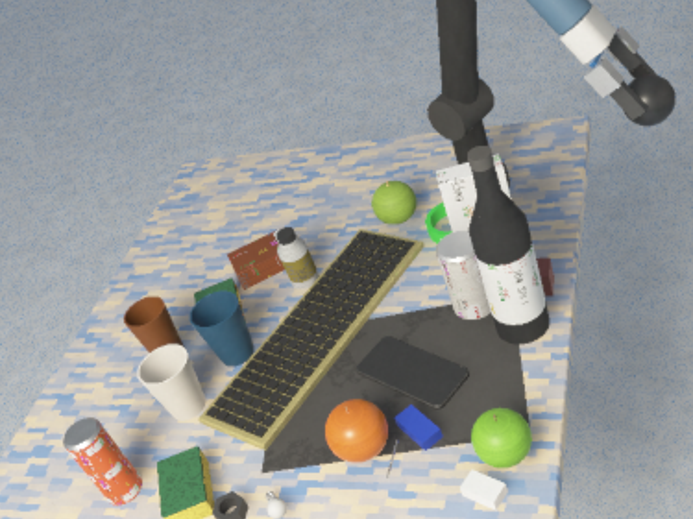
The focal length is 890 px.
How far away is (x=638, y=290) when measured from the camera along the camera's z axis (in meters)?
2.085

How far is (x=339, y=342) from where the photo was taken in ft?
4.318

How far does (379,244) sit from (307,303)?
16.1cm

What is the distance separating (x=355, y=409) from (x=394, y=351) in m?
0.169

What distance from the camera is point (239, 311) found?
1.325 meters

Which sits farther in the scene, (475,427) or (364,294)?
(364,294)

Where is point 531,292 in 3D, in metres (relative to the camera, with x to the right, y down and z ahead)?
(0.245, 0.044, 1.170)

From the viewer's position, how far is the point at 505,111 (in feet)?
9.286

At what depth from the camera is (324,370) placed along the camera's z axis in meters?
1.289

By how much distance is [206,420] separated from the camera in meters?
1.279

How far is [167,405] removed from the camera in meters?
1.287

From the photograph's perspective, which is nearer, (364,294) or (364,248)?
(364,294)

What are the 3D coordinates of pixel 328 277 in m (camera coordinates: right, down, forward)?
(-0.030, 0.030, 1.433)

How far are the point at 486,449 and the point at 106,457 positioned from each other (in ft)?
1.635

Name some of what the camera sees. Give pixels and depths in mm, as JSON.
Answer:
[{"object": "cup", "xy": [156, 329], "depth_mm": 1353}, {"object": "bottle", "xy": [296, 259], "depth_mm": 1419}]

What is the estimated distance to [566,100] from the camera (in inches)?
109.18

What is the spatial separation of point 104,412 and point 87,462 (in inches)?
8.80
